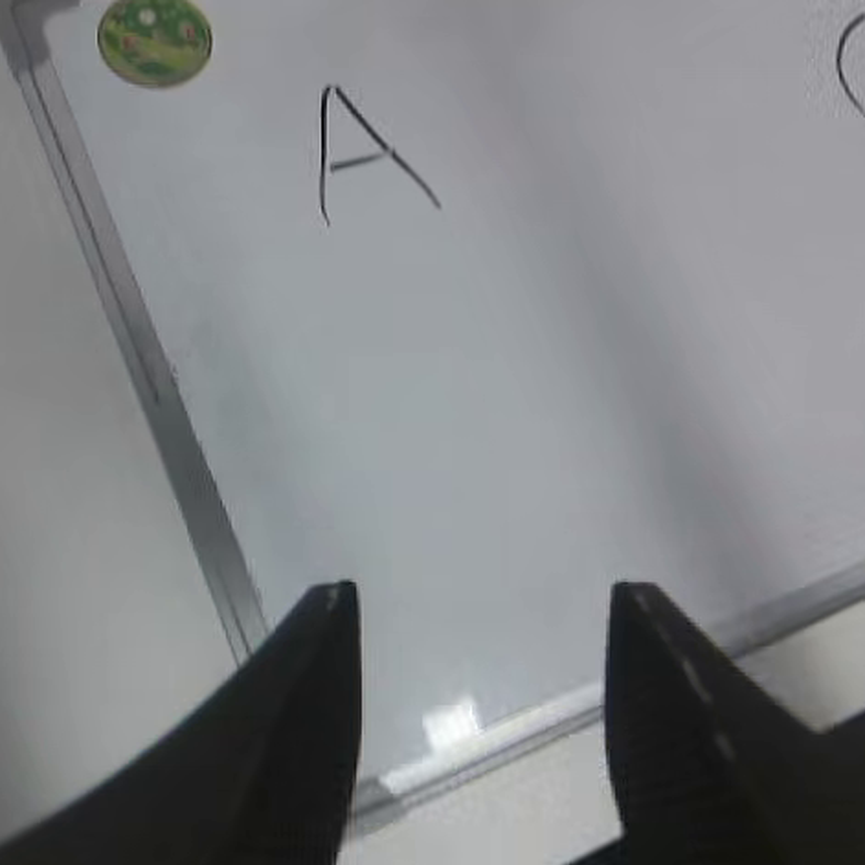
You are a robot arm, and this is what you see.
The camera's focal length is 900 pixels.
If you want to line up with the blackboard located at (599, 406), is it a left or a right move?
right

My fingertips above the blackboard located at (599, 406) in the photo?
no

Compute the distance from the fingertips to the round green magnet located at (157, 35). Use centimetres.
43.9 cm

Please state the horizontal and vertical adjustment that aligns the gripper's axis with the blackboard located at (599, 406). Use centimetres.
right by 7.2 cm, down by 9.4 cm

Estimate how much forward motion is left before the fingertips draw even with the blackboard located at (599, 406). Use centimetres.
33.9 cm

